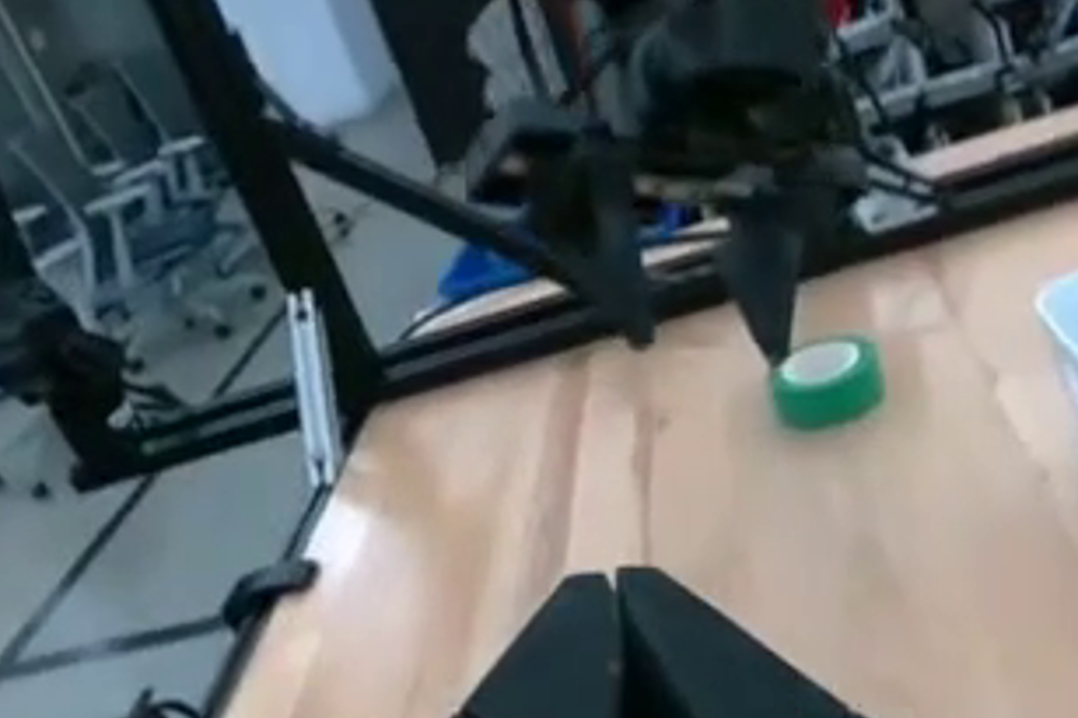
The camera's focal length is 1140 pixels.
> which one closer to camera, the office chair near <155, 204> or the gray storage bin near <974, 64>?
The gray storage bin
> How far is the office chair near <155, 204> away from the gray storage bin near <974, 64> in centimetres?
328.5 centimetres
